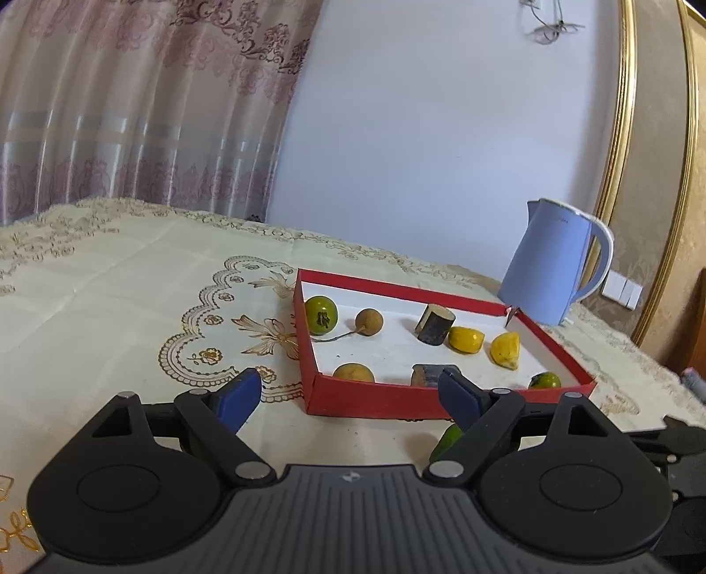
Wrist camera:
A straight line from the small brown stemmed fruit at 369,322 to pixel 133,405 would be 25cm long.
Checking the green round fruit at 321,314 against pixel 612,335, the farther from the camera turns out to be pixel 612,335.
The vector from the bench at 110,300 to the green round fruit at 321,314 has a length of 20cm.
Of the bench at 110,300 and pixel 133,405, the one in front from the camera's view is pixel 133,405.
